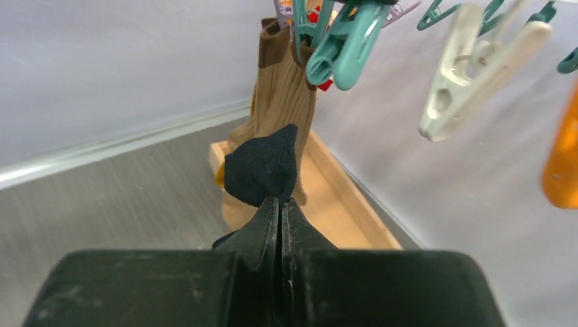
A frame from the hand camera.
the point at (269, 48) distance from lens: 0.257 metres
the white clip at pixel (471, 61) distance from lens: 0.113 metres
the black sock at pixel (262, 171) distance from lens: 0.152 metres
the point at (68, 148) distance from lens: 0.556 metres
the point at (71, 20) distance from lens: 0.439 metres
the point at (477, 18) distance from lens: 0.114 metres
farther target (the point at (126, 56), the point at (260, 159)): the point at (126, 56)
